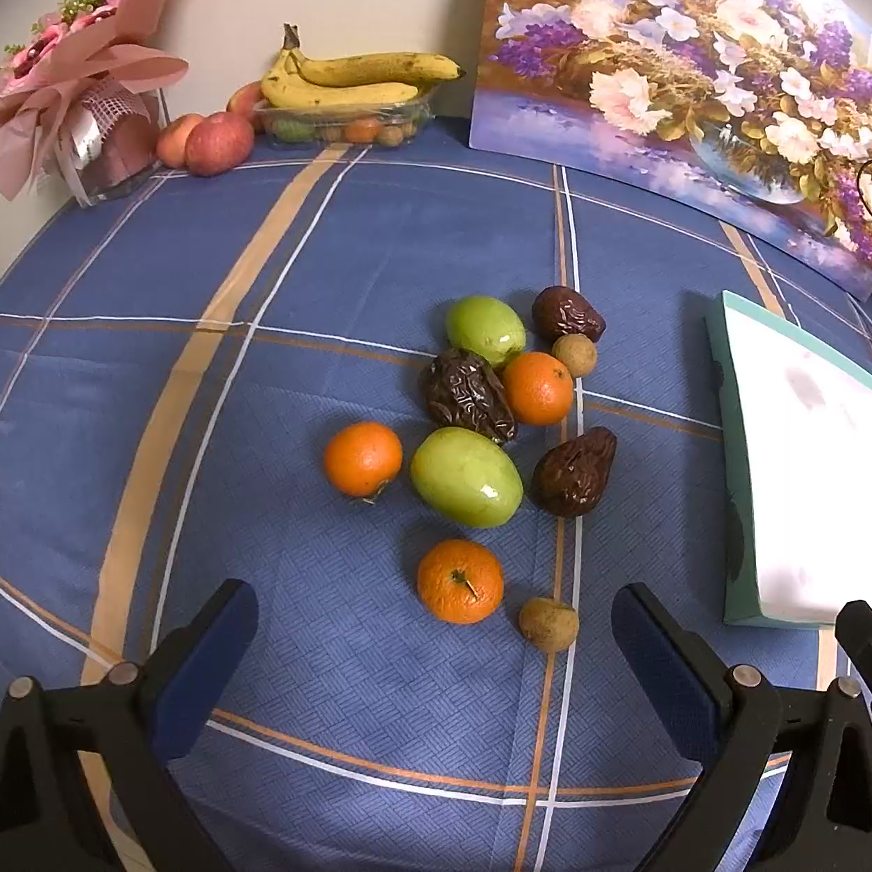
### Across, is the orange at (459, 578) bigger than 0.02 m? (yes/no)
Yes

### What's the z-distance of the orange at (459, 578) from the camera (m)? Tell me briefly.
Roughly 0.164 m from the viewpoint.

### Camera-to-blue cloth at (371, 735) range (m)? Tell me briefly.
Roughly 0.157 m.

